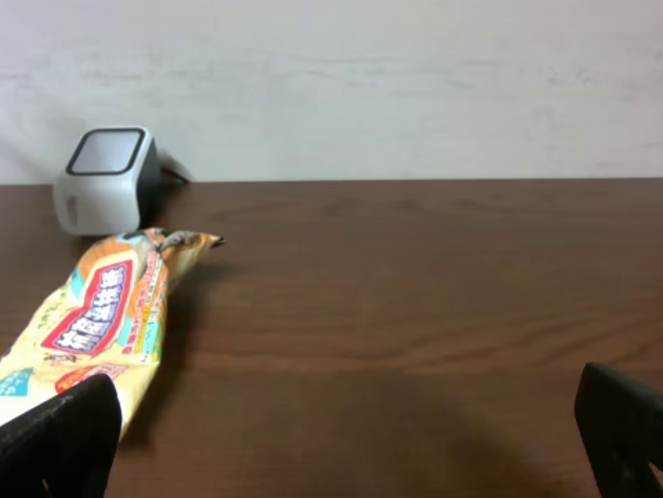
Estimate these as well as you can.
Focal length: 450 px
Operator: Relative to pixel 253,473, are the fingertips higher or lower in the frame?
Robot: Higher.
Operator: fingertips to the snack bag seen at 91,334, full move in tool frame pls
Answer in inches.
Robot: Left: 6.7 in; down: 4.3 in; forward: 7.1 in.
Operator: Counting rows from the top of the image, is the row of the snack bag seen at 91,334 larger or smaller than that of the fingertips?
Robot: Smaller.
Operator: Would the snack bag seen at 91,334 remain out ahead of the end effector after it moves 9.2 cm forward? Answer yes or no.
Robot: Yes.
